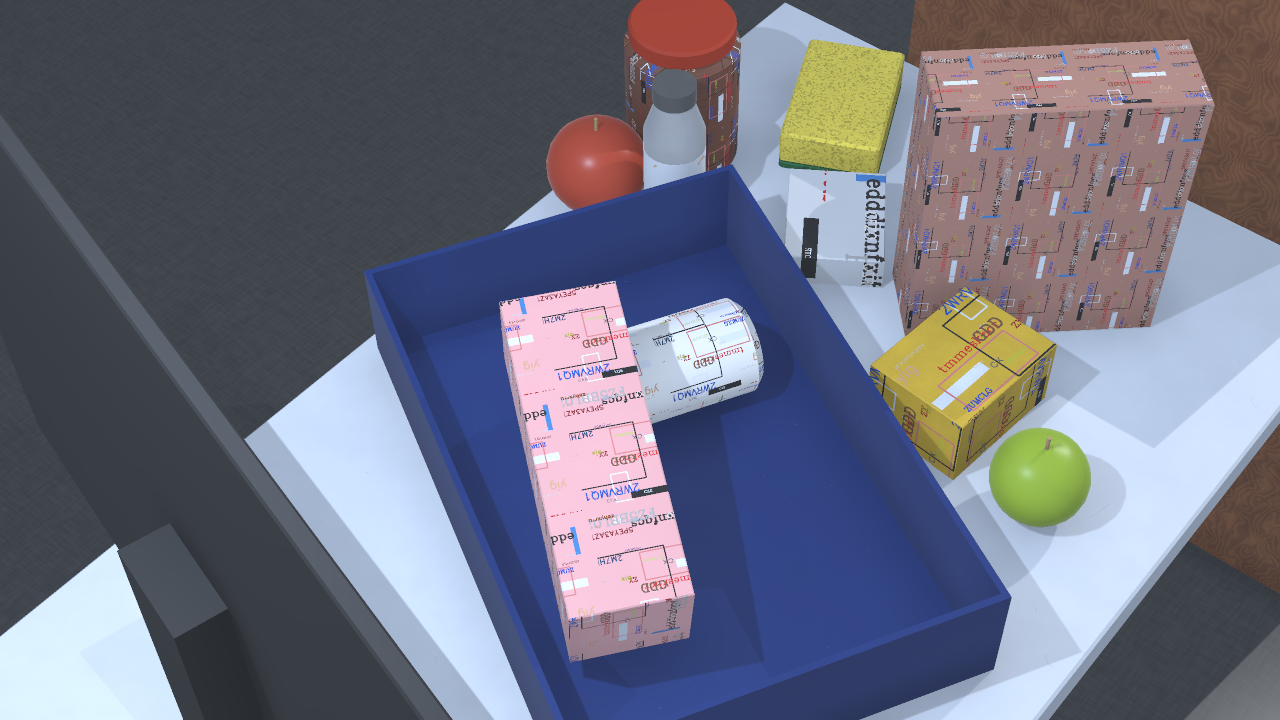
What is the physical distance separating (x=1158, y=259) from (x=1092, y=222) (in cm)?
6.2

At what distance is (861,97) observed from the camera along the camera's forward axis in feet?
4.438

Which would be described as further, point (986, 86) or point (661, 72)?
point (661, 72)

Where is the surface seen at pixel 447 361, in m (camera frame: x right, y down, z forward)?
(-0.129, 0.001, 1.229)

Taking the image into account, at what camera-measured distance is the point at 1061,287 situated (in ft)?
3.967

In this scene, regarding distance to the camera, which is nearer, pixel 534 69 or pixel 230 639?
pixel 230 639

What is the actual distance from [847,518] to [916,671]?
0.438 ft

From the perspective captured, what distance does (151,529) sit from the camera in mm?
877

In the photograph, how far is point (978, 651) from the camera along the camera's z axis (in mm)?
1046

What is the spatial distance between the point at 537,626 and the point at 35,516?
103.9 cm

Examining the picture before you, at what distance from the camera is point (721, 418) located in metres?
1.193

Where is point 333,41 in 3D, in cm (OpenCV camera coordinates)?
(-41.2, -42.8, 246.6)

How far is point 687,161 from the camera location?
124.2cm

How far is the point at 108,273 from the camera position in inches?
26.34

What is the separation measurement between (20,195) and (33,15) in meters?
1.914

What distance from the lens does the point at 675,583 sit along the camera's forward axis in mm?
1000

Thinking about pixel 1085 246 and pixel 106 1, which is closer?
pixel 1085 246

